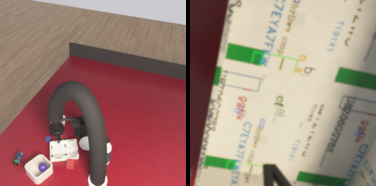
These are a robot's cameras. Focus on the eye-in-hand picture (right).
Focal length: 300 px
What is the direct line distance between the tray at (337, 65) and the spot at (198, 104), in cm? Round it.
8cm
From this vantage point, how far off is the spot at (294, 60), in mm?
158mm
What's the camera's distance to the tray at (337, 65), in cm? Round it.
16cm
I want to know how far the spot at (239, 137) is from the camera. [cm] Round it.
18cm
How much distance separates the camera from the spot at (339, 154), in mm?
189mm
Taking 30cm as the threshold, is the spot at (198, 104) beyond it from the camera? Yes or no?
no
